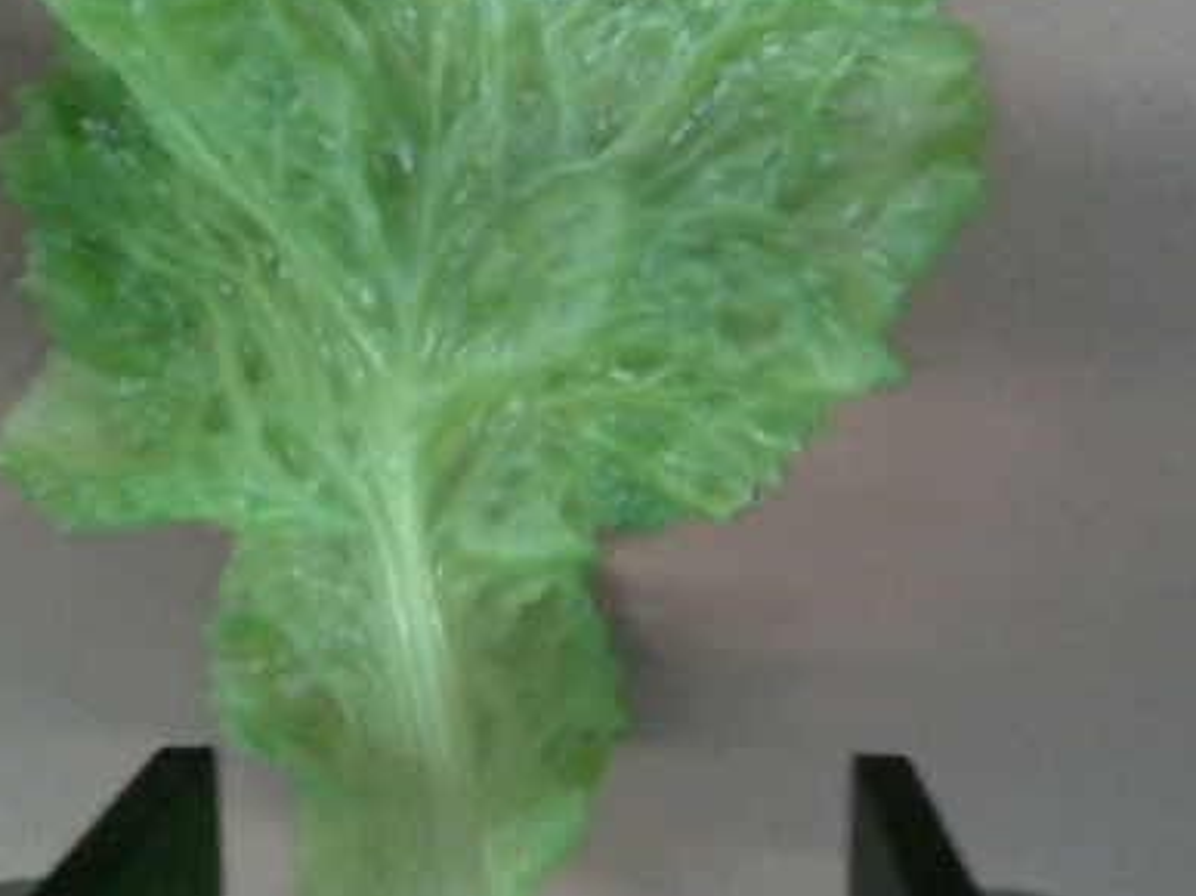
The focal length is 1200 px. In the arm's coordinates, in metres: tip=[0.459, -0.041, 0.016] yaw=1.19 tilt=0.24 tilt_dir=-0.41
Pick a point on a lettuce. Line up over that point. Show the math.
Lettuce: at (440, 387)
Spot straight below the gripper: (544, 792)
Gap right in the picture ≈ -0.010 m
Gap up in the picture ≈ 0.062 m
Picture right, in the arm's axes = (cos(yaw), sin(yaw)) = (cos(1.19), sin(1.19)) = (0.372, 0.928)
Picture up, in the arm's axes = (-sin(yaw), cos(yaw)) = (-0.928, 0.372)
Move = gap right × picture right + gap up × picture up = -0.010 × (0.372, 0.928) + 0.062 × (-0.928, 0.372) = (-0.061, 0.014) m
Target = tip + move = (0.459, -0.041) + (-0.061, 0.014) = (0.398, -0.027) m
Distance to move = √((-0.061)² + 0.014²) = 0.063 m
Lined up to begin with (within 0.02 m)? 0.063 ≥ 0.02, so no
